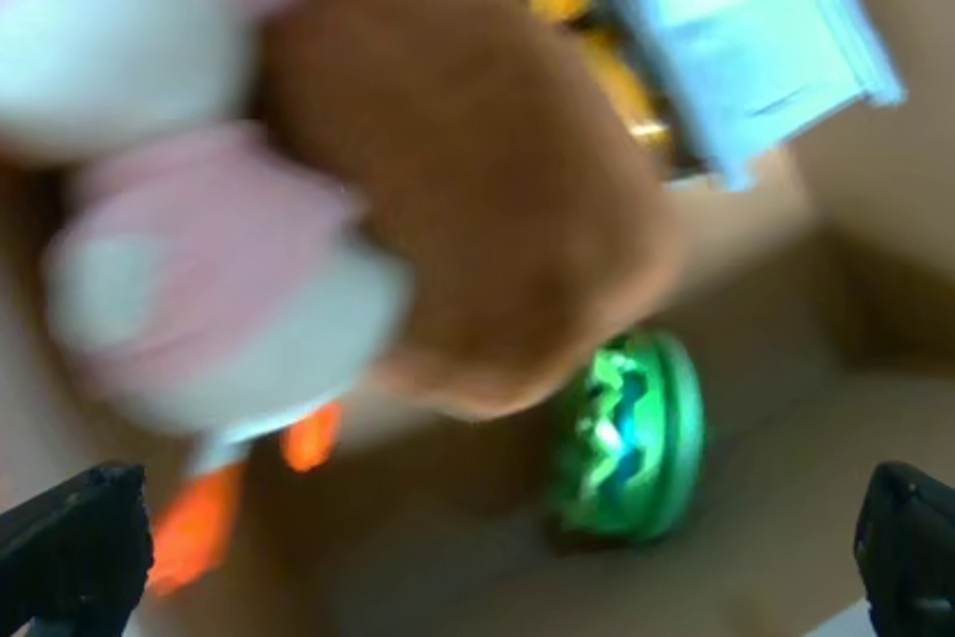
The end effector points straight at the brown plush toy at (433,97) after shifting 1.0 centimetres left and 3.6 centimetres up.
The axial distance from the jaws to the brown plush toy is 6.0 centimetres.
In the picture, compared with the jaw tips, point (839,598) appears lower.
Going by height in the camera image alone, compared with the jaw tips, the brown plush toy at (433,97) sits higher.
